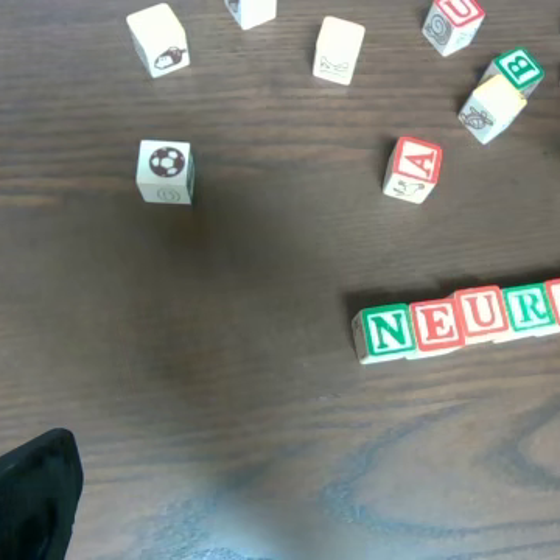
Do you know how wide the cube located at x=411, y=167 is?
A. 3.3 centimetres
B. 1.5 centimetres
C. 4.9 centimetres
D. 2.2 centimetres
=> A
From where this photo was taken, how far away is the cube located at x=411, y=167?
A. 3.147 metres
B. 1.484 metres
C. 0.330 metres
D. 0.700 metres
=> C
